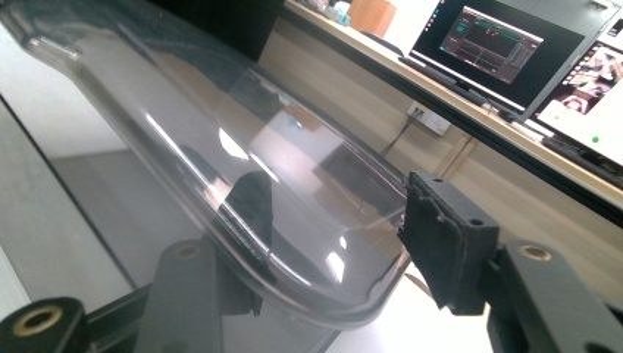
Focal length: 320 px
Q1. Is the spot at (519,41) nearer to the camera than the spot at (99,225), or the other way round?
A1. the spot at (99,225)

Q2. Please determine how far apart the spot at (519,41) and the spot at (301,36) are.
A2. around 95.3 cm

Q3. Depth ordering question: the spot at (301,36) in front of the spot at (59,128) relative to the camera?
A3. nope

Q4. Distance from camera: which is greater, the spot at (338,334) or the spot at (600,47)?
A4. the spot at (600,47)

